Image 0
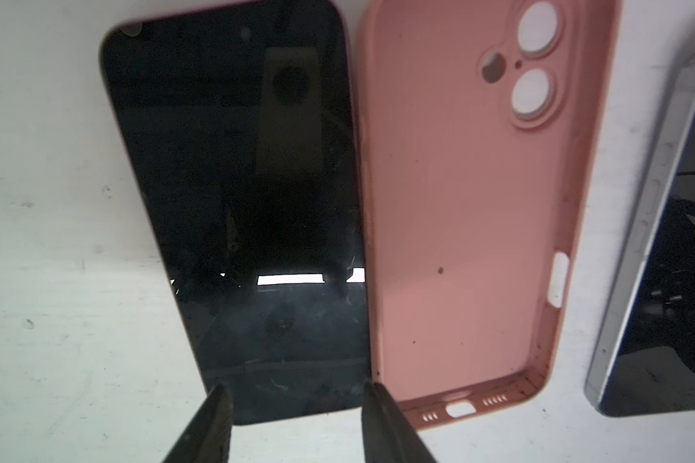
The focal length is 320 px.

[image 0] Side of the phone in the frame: left.
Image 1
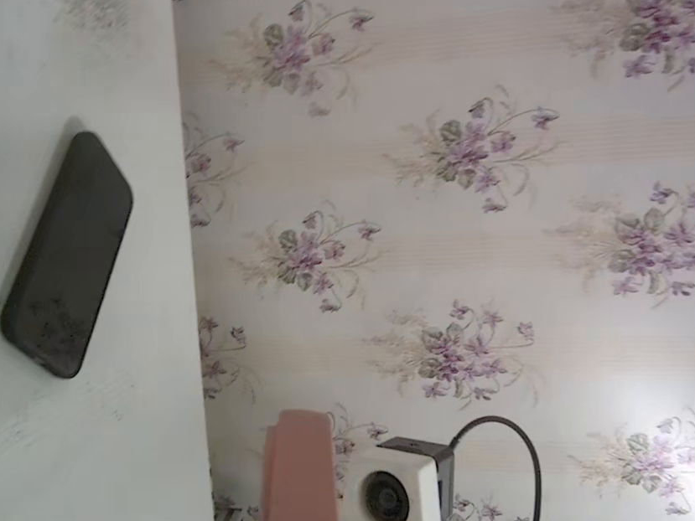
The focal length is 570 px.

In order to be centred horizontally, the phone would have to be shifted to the right.
